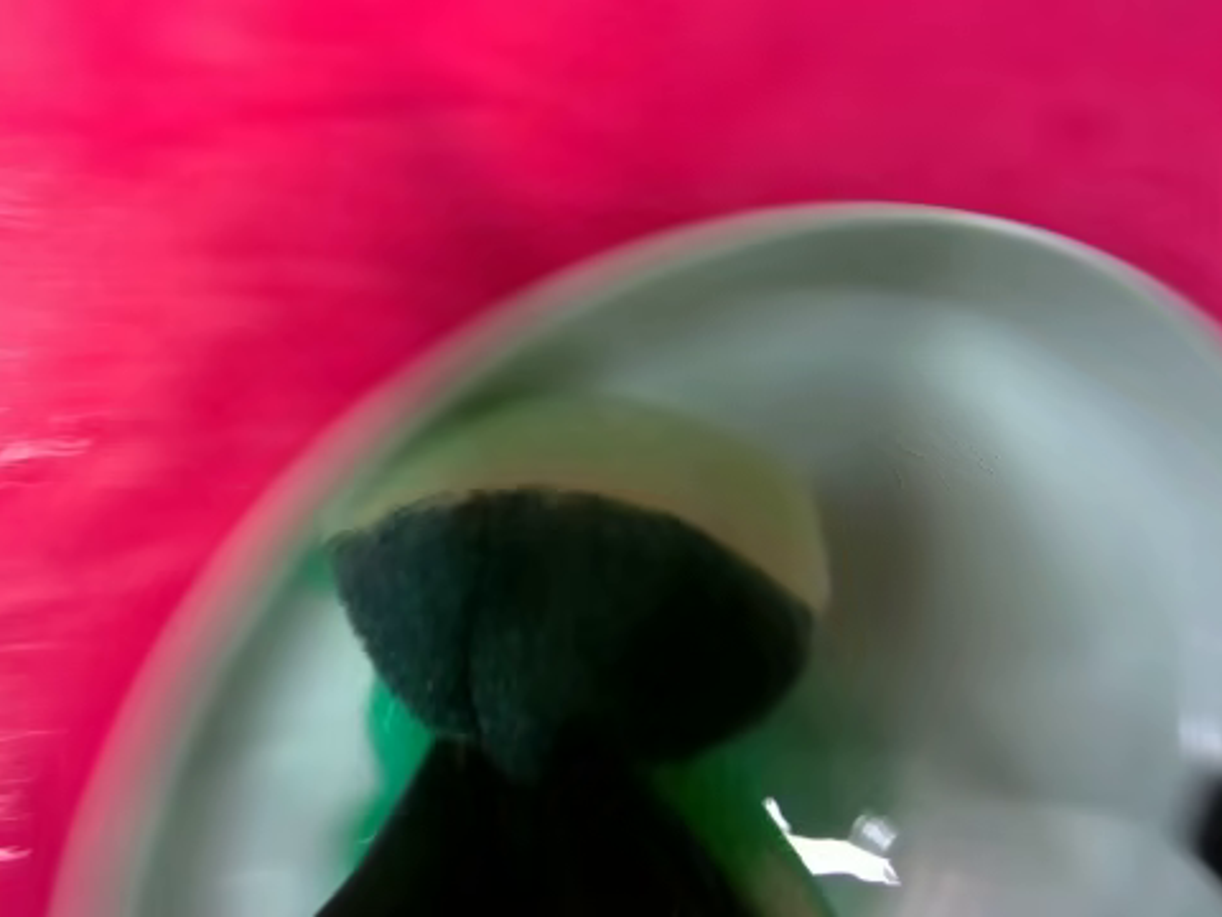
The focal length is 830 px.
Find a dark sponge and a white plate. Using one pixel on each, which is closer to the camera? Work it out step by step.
Dark sponge: pixel (502, 625), depth ≈ 9.6 cm
White plate: pixel (1073, 653), depth ≈ 12.9 cm
Depths: 9.6 < 12.9
Answer: dark sponge
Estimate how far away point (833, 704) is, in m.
0.119
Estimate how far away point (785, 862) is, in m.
0.121
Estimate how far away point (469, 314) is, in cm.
10.2
